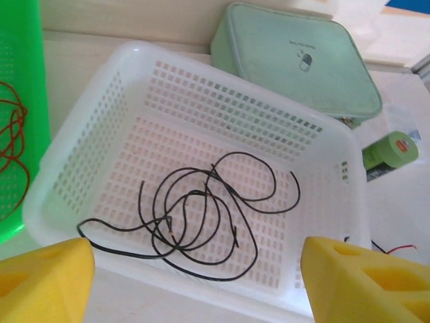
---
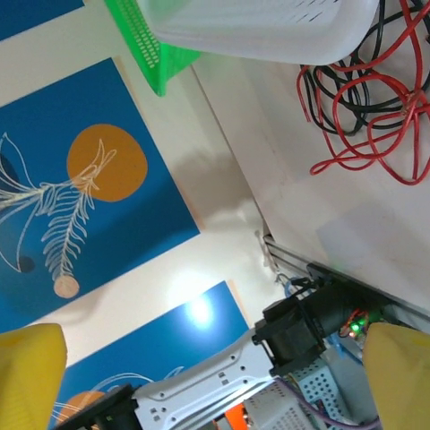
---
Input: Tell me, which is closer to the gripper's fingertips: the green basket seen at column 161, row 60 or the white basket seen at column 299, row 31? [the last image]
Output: white basket
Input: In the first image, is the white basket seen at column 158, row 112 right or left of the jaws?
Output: left
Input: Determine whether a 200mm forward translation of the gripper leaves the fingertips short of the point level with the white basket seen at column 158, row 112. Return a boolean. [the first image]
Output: true
